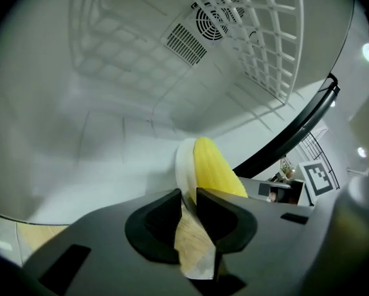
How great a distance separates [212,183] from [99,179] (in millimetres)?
133

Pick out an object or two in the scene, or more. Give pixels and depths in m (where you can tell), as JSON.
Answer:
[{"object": "plate", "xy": [183, 165]}, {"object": "corn", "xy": [216, 170], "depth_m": 0.119}, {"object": "round fan vent", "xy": [210, 19]}]

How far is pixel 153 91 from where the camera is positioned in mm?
193

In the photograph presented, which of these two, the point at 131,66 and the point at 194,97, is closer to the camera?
the point at 131,66

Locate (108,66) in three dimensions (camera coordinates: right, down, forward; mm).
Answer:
(-134, -139, 110)

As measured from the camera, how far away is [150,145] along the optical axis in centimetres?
17.1

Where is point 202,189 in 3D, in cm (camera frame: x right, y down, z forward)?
(1.8, 4.4, 9.7)

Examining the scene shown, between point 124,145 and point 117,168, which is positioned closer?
point 117,168

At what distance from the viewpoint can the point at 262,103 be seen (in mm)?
192

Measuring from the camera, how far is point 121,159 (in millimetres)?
122

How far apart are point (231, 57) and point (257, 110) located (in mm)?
158

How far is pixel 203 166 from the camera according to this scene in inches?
4.88

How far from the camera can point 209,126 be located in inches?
11.85

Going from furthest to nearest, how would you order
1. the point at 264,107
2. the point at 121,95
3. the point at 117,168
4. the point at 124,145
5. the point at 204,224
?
the point at 264,107 → the point at 121,95 → the point at 124,145 → the point at 117,168 → the point at 204,224

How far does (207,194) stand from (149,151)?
0.394ft

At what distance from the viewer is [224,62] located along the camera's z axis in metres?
0.190

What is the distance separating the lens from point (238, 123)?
9.49 inches

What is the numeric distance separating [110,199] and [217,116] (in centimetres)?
31.0
